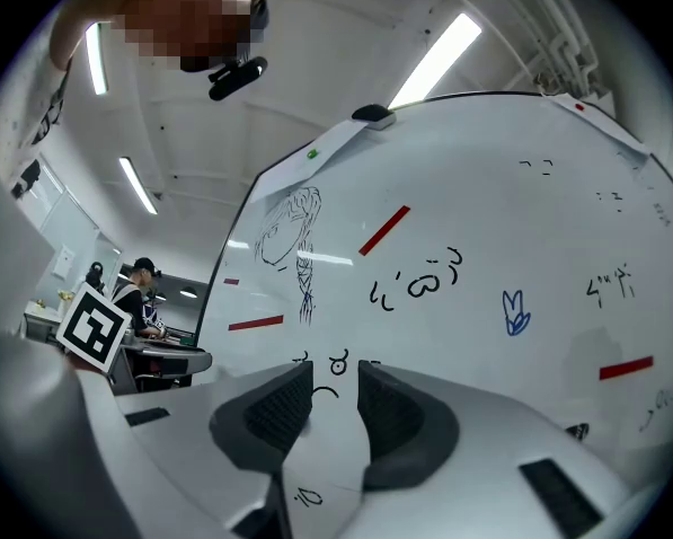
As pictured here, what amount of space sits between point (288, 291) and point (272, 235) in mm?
136

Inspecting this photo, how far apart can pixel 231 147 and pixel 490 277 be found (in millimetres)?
3358

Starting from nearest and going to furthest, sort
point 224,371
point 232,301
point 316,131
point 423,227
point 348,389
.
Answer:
point 348,389
point 423,227
point 224,371
point 232,301
point 316,131

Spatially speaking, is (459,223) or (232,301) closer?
(459,223)

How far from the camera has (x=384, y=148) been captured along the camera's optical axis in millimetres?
266

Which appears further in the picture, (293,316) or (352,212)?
(352,212)

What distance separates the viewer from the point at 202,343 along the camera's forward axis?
0.277 metres

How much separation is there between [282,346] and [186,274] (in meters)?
4.536

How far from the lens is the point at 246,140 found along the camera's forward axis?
209.1cm

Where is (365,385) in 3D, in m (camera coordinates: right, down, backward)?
(0.017, 0.069, -0.088)

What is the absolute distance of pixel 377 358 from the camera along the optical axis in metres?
0.136

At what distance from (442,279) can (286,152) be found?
2.971 meters

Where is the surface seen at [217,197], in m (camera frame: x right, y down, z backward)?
(-2.469, -1.501, -2.979)

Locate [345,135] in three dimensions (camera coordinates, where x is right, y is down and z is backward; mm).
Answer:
(19, -301, -328)

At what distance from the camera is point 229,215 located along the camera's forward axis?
347.8 centimetres

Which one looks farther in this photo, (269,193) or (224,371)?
(269,193)

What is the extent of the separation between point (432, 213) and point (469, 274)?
8.0 centimetres

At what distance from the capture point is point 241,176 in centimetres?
263.0

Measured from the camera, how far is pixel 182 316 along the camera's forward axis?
151.26 inches

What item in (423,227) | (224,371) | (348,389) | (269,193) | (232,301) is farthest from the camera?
(269,193)

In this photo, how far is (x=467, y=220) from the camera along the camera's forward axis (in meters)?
0.147

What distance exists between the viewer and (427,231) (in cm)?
16.4

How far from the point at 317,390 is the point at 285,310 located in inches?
4.04
